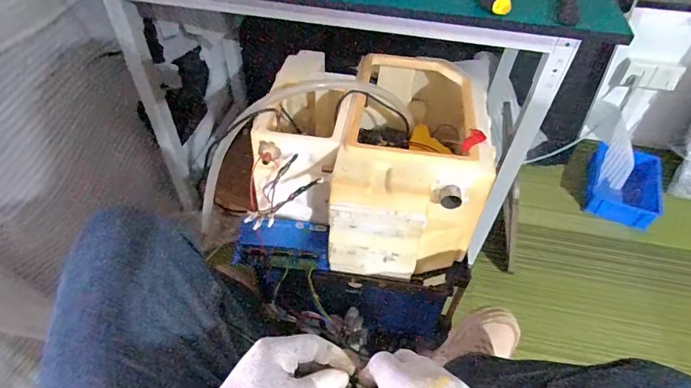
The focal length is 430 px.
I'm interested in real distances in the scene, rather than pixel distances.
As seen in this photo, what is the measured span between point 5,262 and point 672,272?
1660 mm

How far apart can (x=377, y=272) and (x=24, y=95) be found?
2.339 feet

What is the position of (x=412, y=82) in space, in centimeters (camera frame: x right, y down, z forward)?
(14.1, -23.3, 89.8)

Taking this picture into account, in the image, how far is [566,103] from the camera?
54.11 inches

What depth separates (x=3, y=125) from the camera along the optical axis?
2.416 feet

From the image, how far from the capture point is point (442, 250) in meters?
0.72

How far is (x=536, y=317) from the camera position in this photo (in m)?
1.18

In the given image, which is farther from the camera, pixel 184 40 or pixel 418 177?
pixel 184 40

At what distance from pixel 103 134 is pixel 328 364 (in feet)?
2.74

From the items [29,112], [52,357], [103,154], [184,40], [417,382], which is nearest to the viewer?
[417,382]

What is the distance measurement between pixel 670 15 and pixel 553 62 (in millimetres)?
899

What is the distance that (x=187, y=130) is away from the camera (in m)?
1.34

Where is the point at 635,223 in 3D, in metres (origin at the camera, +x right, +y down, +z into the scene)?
(0.906, 0.091, 1.341)

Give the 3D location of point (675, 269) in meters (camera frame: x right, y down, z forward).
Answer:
(0.979, 0.224, 1.275)

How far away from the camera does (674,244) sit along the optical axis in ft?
4.40

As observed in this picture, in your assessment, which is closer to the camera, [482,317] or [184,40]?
[482,317]

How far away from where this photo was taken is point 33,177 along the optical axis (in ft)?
2.51

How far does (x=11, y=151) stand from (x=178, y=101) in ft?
1.92

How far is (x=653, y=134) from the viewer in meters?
1.49

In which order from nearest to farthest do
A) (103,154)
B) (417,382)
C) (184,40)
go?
(417,382) < (103,154) < (184,40)

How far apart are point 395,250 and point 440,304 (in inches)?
8.71

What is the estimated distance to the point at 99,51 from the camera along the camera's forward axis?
0.90 meters
